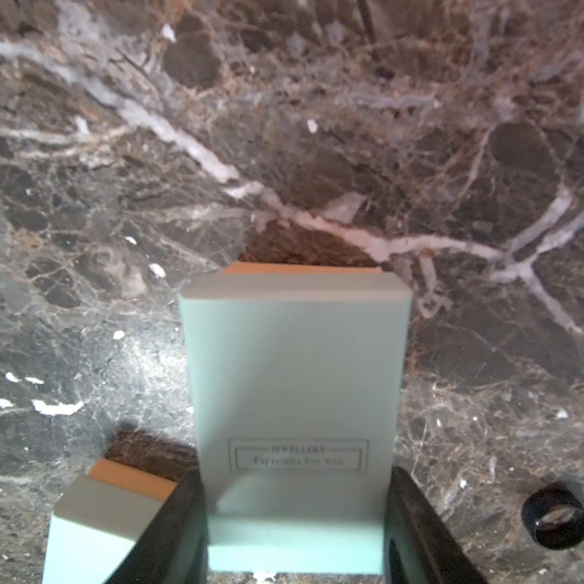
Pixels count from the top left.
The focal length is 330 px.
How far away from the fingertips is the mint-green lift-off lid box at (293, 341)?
4.6 centimetres.

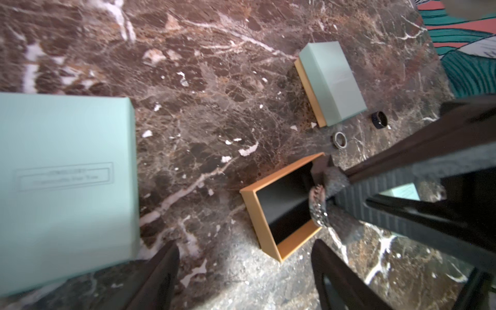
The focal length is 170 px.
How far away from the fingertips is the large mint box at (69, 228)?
8.1 centimetres.

